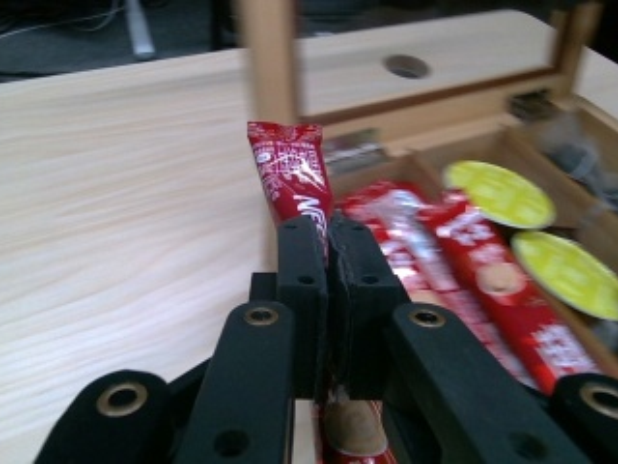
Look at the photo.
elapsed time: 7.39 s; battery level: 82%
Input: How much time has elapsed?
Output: 7.39 seconds
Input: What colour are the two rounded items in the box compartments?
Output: They are yellow-green.
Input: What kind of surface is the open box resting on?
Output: It is resting on a pale, wood-grain tabletop.
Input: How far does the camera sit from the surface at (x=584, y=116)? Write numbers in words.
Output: eleven inches
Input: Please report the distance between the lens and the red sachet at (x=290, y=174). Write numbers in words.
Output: five inches
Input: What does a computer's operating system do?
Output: It manages the computer's hardware and lets other programs run on it.
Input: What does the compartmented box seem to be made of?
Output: Wood
